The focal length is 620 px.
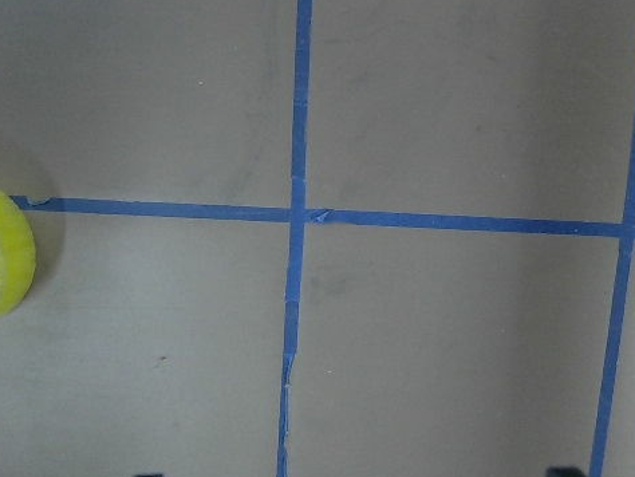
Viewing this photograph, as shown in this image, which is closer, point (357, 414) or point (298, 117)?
point (298, 117)

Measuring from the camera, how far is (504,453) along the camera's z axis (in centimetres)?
46.8

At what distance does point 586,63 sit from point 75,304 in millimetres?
396

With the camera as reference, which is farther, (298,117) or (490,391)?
(490,391)

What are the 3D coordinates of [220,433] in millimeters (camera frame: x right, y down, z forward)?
(-73, 146, 458)

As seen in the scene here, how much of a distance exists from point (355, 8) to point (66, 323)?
0.300 metres

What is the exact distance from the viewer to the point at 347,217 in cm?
44.2

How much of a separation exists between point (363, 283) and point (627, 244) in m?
0.191

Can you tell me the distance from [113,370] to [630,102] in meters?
0.413

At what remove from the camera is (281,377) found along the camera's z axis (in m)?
0.455

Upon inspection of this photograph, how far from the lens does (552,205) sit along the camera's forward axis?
44.6 cm

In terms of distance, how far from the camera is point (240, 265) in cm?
44.3

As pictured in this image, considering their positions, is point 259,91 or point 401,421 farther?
point 401,421

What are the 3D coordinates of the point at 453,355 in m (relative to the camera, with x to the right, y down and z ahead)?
(0.100, 0.086, 0.457)

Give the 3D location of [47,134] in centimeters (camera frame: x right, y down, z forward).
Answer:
(-18.7, -7.2, 42.9)

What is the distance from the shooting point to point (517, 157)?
1.446 feet

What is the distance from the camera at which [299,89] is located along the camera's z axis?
0.430 meters

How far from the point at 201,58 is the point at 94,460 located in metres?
0.303

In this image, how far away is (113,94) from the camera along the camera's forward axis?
42.7 cm

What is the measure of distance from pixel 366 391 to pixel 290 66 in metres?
0.239

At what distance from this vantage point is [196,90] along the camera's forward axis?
0.428 meters
